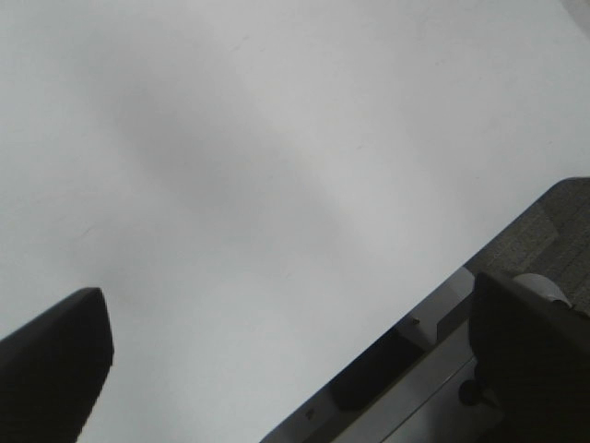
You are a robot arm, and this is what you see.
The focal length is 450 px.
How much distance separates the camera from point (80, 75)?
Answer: around 28.4cm
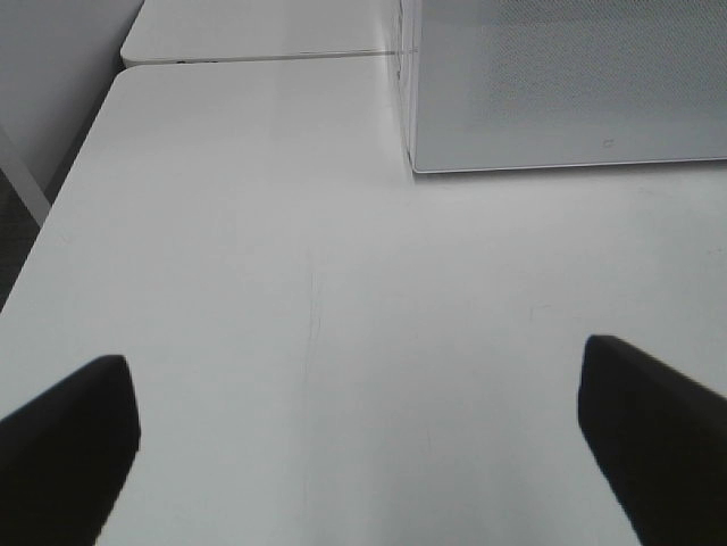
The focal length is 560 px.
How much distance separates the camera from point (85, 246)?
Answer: around 50.9cm
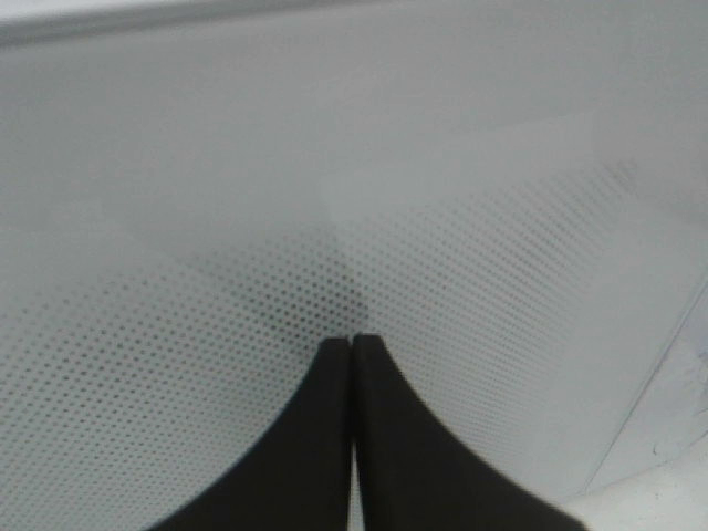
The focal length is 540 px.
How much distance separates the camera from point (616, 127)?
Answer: around 13.1cm
